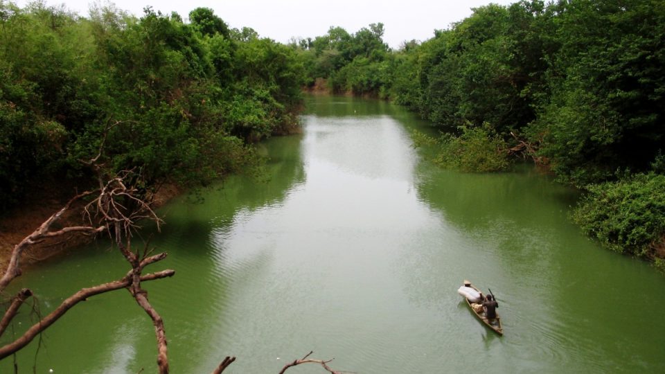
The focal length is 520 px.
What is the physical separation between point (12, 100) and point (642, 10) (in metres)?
16.7

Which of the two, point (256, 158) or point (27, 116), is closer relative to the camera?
point (27, 116)

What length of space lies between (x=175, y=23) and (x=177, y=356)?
584 inches

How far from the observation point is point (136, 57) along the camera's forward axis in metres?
14.5

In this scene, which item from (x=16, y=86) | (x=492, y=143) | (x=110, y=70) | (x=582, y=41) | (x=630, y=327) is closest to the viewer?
(x=630, y=327)

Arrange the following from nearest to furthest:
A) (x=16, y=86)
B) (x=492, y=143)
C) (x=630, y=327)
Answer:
(x=630, y=327), (x=16, y=86), (x=492, y=143)

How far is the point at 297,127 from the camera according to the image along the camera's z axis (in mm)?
35656

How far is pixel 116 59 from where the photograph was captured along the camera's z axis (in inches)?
570

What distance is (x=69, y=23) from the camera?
23.2 meters

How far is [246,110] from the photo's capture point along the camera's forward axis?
2645 centimetres

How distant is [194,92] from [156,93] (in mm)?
1247

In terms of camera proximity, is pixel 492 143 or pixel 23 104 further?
pixel 492 143

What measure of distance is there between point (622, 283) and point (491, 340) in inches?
172

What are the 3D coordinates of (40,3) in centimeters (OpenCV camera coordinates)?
(-1227, -773, 2198)

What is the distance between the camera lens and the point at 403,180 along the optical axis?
21797 millimetres

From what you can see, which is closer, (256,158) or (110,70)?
(110,70)

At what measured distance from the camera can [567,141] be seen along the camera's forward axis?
53.4 ft

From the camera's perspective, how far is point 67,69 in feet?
45.3

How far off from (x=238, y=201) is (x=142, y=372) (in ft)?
34.8

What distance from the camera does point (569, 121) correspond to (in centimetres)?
1630

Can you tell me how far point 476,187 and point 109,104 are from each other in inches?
535

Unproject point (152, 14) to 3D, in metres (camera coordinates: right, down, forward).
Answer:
(-5.31, -5.09, 15.47)

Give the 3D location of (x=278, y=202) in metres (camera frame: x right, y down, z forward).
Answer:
(-1.96, 0.56, 18.83)
